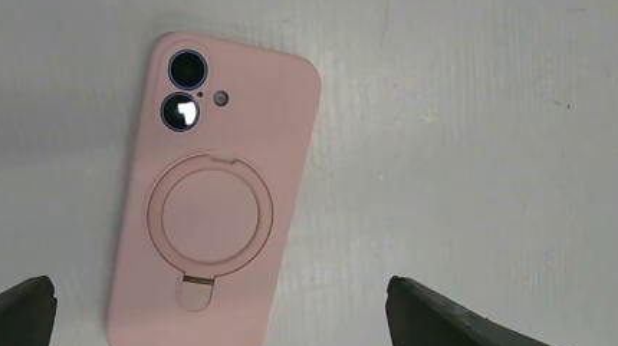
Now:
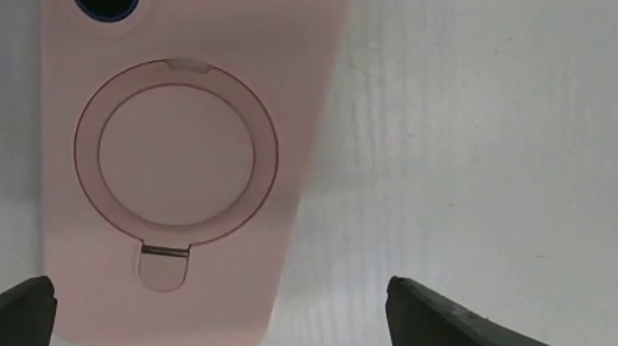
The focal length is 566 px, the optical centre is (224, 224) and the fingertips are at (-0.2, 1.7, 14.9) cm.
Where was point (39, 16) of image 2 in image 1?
[137, 126]
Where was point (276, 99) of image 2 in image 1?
[273, 180]
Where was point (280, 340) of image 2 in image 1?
out of view
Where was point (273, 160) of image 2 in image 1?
[270, 219]
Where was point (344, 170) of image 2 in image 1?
[310, 230]
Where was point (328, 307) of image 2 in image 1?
[302, 333]
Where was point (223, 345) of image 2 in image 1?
out of view
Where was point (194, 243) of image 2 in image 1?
[218, 274]
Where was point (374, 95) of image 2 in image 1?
[327, 182]
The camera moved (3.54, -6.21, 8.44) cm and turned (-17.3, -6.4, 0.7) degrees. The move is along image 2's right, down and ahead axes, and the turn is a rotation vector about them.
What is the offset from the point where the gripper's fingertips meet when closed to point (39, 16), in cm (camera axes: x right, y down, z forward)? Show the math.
Same point in image 1: (137, 126)
Lens distortion: small
Without the rotation = (137, 126) rotated by (17.3, 6.4, -0.7) degrees = (193, -63)
Shift in x = 193 - 39 = 154 px
Pixels from centre = 193 - 224 = -31 px
Depth = (focal length * move right - pixels from centre * move ahead) / shift = (566 * 3.54 - (-31) * 8.44) / 154 = (2003.64 - (-261.64)) / 154 = 2265.28 / 154 = 14.7 cm
Right of the camera = (x - centre x) * depth / focal length = (39 - 224) * 14.7 / 566 = -4.8 cm
Down from the camera = (y - centre y) * depth / focal length = (16 - 224) * 14.7 / 566 = -5.4 cm
From the fingertips = (right, down, depth) - fingertips = (-4.8, -5.4, 14.7) - (-0.2, 1.7, 14.9) = (-4.6, -7.1, -0.2) cm
If I closed now, would that point be between the fingertips? no
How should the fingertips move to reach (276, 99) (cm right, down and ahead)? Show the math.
Same point in image 1: (273, 180)
Lens distortion: small
Without the rotation = (273, 180) rotated by (17.3, 6.4, -0.7) degrees = (342, -5)
Shift in y = -5 - 99 = -104 px
Pixels from centre = -5 - 224 = -229 px
Depth = (focal length * move down - pixels from centre * move ahead) / shift = (566 * (-6.21) - (-229) * 8.44) / (-104) = (-3514.86 - (-1932.76)) / (-104) = -1582.1 / (-104) = 15.2 cm
Right of the camera = (x - centre x) * depth / focal length = (276 - 224) * 15.2 / 566 = 1.4 cm
Down from the camera = (y - centre y) * depth / focal length = (99 - 224) * 15.2 / 566 = -3.4 cm
From the fingertips = (right, down, depth) - fingertips = (1.4, -3.4, 15.2) - (-0.2, 1.7, 14.9) = (1.6, -5.1, 0.3) cm
If I closed now, would that point be between the fingertips? no
